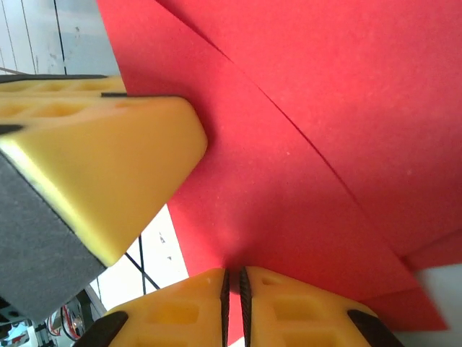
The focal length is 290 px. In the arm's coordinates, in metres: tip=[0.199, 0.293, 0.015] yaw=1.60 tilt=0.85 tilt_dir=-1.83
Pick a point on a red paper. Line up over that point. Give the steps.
Red paper: at (443, 252)
Going straight down, the gripper lands at: (238, 281)
Offset right in the image ≈ 0.051 m
Offset up in the image ≈ 0.029 m
Image right, in the arm's axes = (cos(yaw), sin(yaw)) = (cos(1.60), sin(1.60)) = (-0.029, 1.000)
Image up, in the arm's axes = (-sin(yaw), cos(yaw)) = (-1.000, -0.029)
Move = offset right × image right + offset up × image up = 0.051 × (-0.029, 1.000) + 0.029 × (-1.000, -0.029) = (-0.030, 0.050) m
Goal = tip + move = (0.199, 0.293) + (-0.030, 0.050) = (0.169, 0.343) m
Distance to move = √((-0.030)² + 0.050²) = 0.058 m
Lined up to begin with (within 0.02 m)? 0.058 ≥ 0.02, so no
